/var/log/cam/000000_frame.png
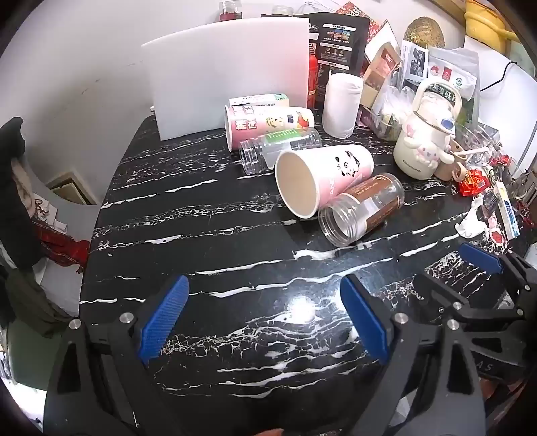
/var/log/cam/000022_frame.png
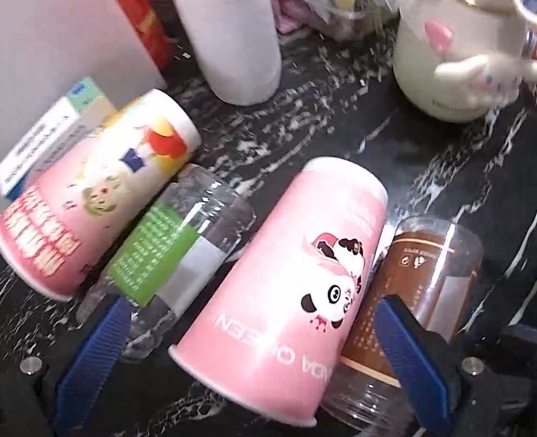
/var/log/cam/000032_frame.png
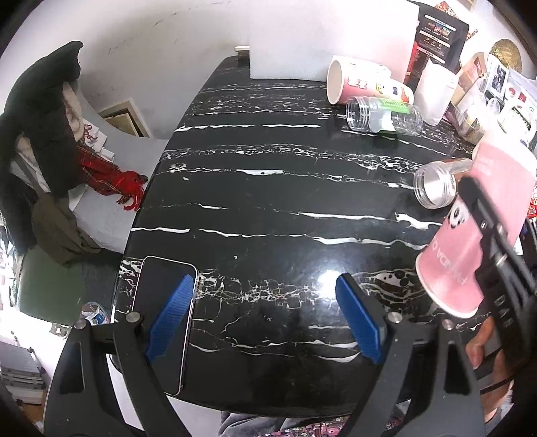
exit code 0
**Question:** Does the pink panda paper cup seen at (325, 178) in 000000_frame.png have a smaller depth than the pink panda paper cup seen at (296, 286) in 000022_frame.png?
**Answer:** No.

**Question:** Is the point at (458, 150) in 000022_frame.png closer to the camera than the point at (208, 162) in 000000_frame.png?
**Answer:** Yes.

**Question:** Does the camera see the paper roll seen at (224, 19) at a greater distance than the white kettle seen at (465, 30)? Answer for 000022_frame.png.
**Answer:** Yes.

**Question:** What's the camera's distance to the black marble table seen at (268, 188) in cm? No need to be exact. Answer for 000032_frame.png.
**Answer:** 25 cm.

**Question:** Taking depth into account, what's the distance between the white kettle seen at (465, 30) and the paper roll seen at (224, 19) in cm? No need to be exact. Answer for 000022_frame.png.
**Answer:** 16 cm.

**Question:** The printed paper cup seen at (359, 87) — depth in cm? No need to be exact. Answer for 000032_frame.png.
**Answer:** 27 cm.

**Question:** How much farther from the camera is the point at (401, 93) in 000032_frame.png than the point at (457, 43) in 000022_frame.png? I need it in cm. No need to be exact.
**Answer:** 11 cm.

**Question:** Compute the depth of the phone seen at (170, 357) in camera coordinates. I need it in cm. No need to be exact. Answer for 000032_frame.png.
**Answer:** 16 cm.

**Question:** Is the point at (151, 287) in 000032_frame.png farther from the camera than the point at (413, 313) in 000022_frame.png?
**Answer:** Yes.

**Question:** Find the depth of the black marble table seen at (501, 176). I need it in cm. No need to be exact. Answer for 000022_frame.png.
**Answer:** 23 cm.

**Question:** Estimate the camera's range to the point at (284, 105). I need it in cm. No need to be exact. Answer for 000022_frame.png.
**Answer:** 28 cm.

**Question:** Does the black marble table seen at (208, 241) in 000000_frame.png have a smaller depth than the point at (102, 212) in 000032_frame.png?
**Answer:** Yes.

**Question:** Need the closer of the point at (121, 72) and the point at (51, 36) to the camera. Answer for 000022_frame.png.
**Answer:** The point at (51, 36).

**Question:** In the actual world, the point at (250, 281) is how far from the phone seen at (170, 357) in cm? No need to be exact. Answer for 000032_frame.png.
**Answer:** 12 cm.

